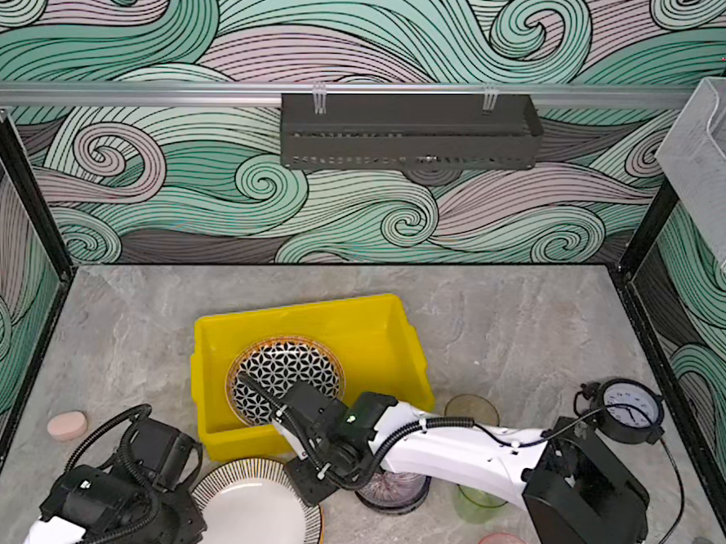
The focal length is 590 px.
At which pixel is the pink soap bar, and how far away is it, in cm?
(59, 428), 97.9 cm
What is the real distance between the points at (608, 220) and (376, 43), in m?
0.61
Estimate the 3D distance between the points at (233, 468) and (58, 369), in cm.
40.4
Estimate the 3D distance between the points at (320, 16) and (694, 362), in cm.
87.6
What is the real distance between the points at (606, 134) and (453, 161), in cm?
32.7
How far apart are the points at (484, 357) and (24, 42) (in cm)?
92.9
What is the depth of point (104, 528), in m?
0.51
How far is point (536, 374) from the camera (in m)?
1.06
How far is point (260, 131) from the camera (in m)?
1.04
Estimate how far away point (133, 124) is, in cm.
103.3
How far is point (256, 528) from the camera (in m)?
0.89
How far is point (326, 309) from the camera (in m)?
1.05
